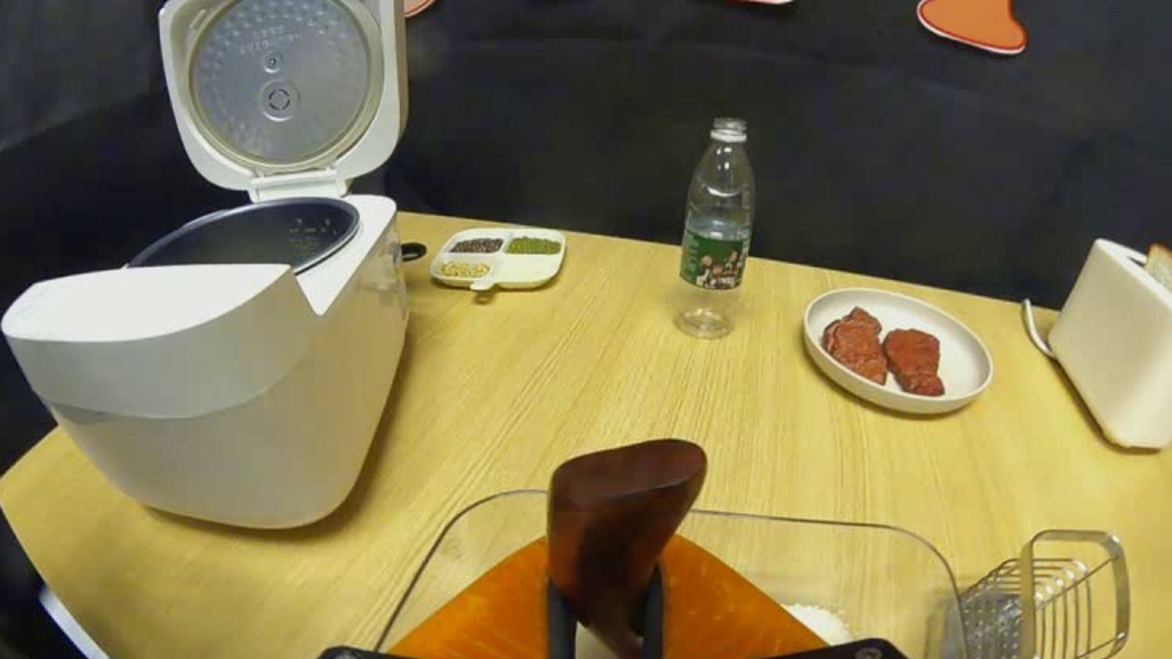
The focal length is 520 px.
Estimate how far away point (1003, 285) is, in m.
0.603
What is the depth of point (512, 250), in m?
0.665
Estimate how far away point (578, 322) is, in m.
0.531
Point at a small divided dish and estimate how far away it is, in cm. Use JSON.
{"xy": [472, 267], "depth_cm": 61.4}
